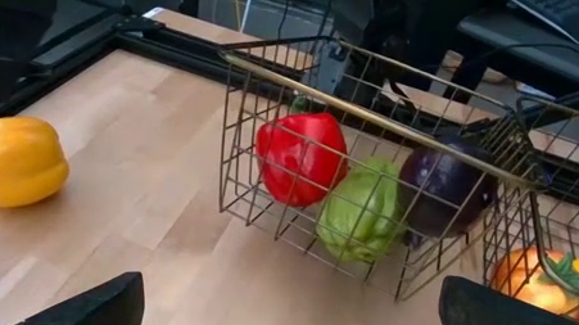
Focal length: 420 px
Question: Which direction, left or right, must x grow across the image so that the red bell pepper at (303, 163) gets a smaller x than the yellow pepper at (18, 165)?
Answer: left

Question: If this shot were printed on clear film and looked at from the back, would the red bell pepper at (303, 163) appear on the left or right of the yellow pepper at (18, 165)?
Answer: left

